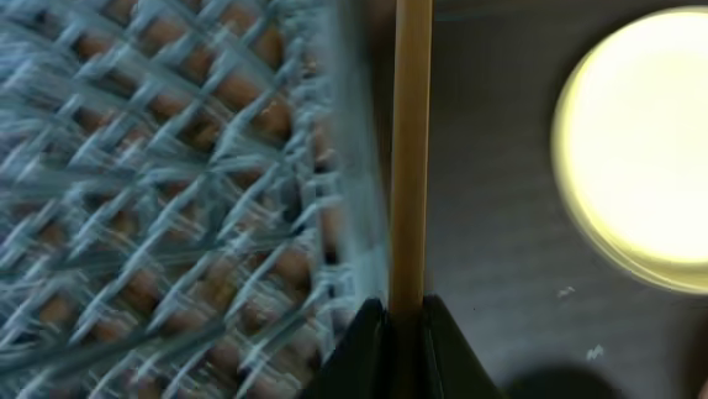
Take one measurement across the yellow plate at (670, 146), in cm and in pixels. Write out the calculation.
Physical span ≈ 18.7 cm
Opposite edges: (670, 10), (670, 287)
Span in pixels = 287 − 10 = 277 px
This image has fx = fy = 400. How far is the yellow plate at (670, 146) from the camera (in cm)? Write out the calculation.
Depth = focal length × physical span ÷ span in pixels = 400 × 18.7 ÷ 277 = 27.0 cm
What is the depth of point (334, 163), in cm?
27.6
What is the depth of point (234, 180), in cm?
27.4
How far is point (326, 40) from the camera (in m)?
0.285
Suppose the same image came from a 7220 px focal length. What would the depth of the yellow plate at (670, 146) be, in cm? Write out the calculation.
Depth = focal length × physical span ÷ span in pixels = 7220 × 18.7 ÷ 277 = 487.4 cm
